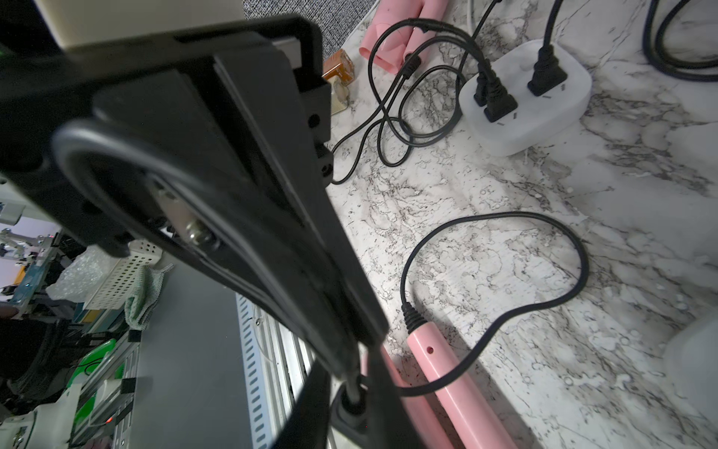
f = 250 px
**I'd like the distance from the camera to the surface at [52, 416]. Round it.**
69 cm

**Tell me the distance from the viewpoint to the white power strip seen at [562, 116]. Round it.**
24 cm

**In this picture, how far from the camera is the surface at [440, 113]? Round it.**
35 cm

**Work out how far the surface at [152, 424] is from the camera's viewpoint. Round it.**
50 cm

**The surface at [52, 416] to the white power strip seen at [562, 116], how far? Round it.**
127 cm

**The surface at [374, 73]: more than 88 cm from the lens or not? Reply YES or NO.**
NO

